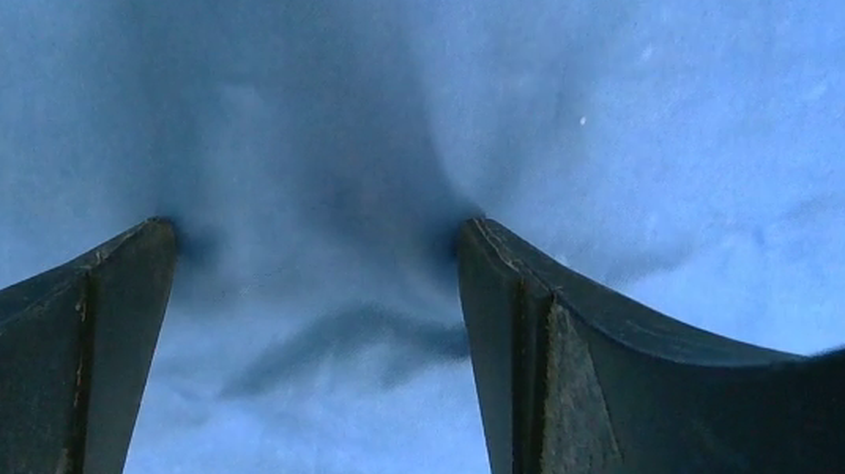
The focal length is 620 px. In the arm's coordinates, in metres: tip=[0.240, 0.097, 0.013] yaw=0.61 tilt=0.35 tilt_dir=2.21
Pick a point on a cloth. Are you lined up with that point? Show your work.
Cloth: at (312, 19)
Spot straight below the gripper: (314, 228)
Offset right in the image ≈ 0.000 m
Offset up in the image ≈ 0.054 m
Image right, in the arm's axes = (cos(yaw), sin(yaw)) = (cos(0.61), sin(0.61)) = (0.820, 0.573)
Image up, in the arm's axes = (-sin(yaw), cos(yaw)) = (-0.573, 0.820)
Move = offset right × image right + offset up × image up = 0.000 × (0.820, 0.573) + 0.054 × (-0.573, 0.820) = (-0.031, 0.044) m
Target = tip + move = (0.240, 0.097) + (-0.031, 0.044) = (0.209, 0.141) m
Length of the move = √((-0.031)² + 0.044²) = 0.054 m
Lined up (within 0.02 m)? 0.054 ≥ 0.02, so no
